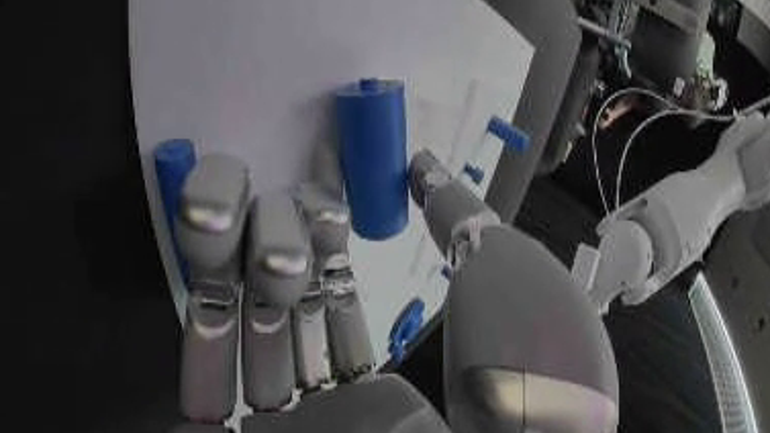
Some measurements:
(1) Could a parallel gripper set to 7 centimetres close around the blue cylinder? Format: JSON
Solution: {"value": true}
